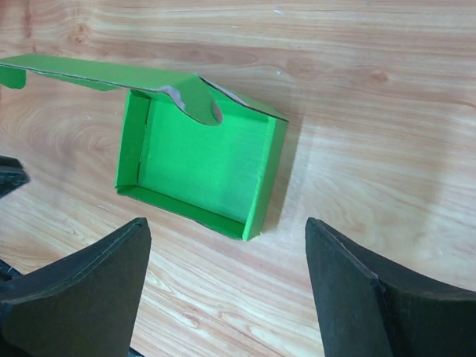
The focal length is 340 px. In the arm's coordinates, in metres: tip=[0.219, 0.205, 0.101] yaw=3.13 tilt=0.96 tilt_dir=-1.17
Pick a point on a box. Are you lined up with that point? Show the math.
Box: at (203, 135)
Spot straight below the gripper: (286, 209)
Gap right in the picture: about -0.065 m
Gap up in the picture: about 0.054 m
Picture right, in the arm's axes = (cos(yaw), sin(yaw)) = (cos(3.13), sin(3.13)) = (-1.000, 0.012)
Picture up, in the arm's axes = (-sin(yaw), cos(yaw)) = (-0.012, -1.000)
Move = gap right * picture right + gap up * picture up = -0.065 * (-1.000, 0.012) + 0.054 * (-0.012, -1.000) = (0.064, -0.055) m
New position = tip + move = (0.219, 0.205) + (0.064, -0.055) = (0.283, 0.150) m
Distance to move = sqrt(0.064^2 + (-0.055)^2) = 0.084 m
Lined up (within 0.02 m)? 0.084 >= 0.02, so no
